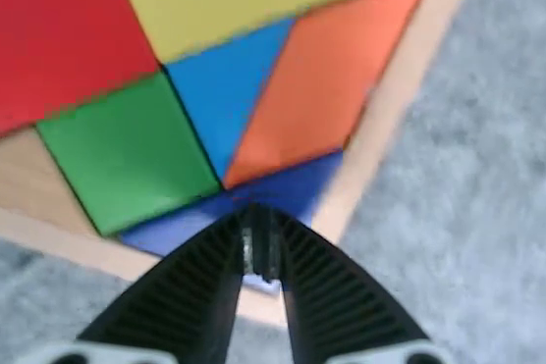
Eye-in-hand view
To shift a digital zoom from framing the green square to framing the small blue triangle at pixel (x=219, y=80), which horizontal direction must the view pan in the image, right or left?
Answer:
Right
If the green square gets towed away from the middle of the image, which side goes first, right or left?
Answer:
Left
Numbering them 1 and 2 from the right in this photo, which gets number 1, the small blue triangle at pixel (x=219, y=80) or the red triangle at pixel (x=56, y=38)?
Answer:
The small blue triangle
Looking from the bottom of the picture upward, is the green square seen earlier than the small blue triangle at pixel (x=219, y=80)?
Answer:
Yes
